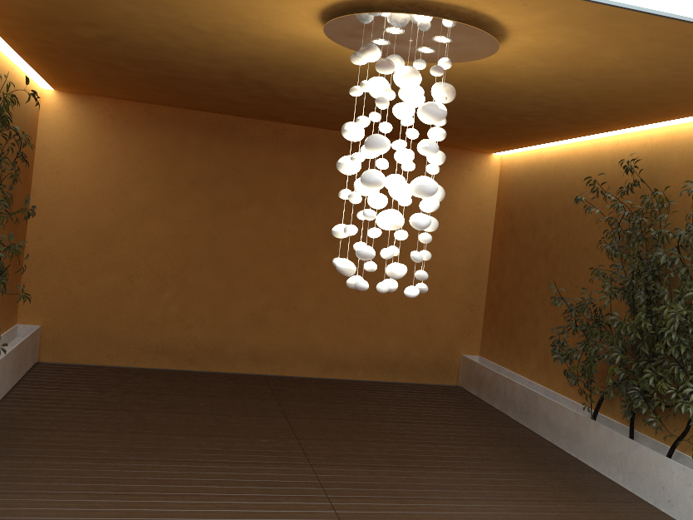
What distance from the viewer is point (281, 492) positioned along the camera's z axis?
5029mm

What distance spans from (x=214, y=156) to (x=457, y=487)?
4.85m

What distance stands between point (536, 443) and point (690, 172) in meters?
2.87

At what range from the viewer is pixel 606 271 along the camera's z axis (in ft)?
22.4

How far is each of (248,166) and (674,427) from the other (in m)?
5.33

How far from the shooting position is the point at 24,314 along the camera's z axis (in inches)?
325

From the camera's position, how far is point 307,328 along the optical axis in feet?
29.4

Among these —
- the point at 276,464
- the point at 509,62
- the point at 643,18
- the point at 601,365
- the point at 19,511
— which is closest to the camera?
the point at 643,18

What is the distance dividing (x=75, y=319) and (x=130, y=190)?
156 centimetres

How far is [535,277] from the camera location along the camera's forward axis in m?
8.20

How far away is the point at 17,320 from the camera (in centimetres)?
825

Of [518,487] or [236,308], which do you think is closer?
[518,487]

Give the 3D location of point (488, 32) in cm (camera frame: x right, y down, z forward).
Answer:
(79, -127, 406)

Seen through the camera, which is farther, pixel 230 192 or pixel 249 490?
pixel 230 192

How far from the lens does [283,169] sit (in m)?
8.79

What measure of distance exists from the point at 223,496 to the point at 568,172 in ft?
16.0

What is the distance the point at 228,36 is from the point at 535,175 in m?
4.67

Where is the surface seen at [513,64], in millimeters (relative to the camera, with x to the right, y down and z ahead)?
(1078, -1263, 4699)

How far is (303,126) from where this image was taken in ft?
28.9

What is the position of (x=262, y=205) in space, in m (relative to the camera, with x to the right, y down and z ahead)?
(-0.99, -0.65, 8.76)

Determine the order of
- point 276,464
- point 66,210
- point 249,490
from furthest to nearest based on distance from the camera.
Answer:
1. point 66,210
2. point 276,464
3. point 249,490

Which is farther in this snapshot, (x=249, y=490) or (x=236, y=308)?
(x=236, y=308)

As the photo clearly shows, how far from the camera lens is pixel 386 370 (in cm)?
923
